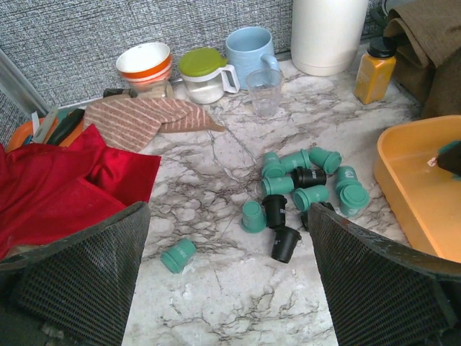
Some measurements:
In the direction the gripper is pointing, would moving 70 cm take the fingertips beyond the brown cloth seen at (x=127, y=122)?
Yes.

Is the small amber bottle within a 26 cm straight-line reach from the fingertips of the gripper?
No.

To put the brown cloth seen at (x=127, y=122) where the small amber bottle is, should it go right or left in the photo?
right

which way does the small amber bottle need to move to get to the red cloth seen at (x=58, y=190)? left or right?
left

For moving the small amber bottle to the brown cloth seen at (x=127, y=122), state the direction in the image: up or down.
down

